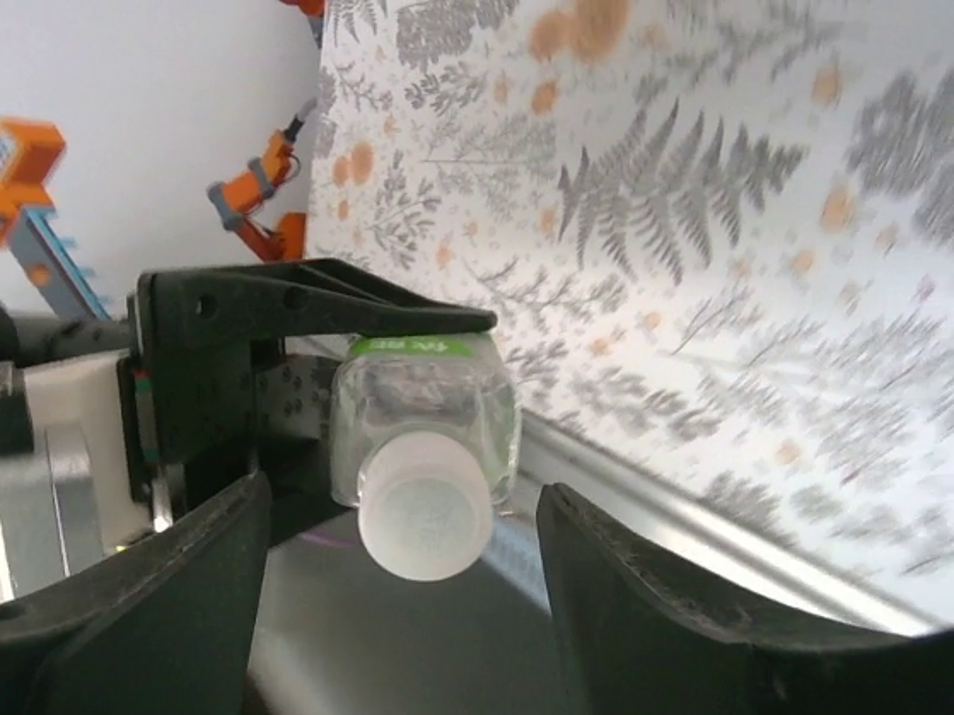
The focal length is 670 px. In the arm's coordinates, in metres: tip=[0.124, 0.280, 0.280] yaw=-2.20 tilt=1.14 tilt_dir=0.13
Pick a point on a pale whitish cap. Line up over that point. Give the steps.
Pale whitish cap: at (425, 507)
Going straight down, the gripper lands at: (433, 487)
Gap right in the image ≈ -0.002 m
Gap up in the image ≈ -0.005 m
Image right, in the arm's axes = (cos(yaw), sin(yaw)) = (cos(-2.20), sin(-2.20)) = (-0.589, -0.808)
Image up, in the arm's axes = (-sin(yaw), cos(yaw)) = (0.808, -0.589)
Move = gap right · image right + gap up · image up = -0.002 · (-0.589, -0.808) + (-0.005) · (0.808, -0.589) = (-0.003, 0.005) m
New position = tip + move = (0.124, 0.280) + (-0.003, 0.005) = (0.121, 0.285) m
Distance to move = √((-0.003)² + 0.005²) = 0.006 m
Lined up before the move (within 0.02 m)? 0.006 < 0.02, so yes
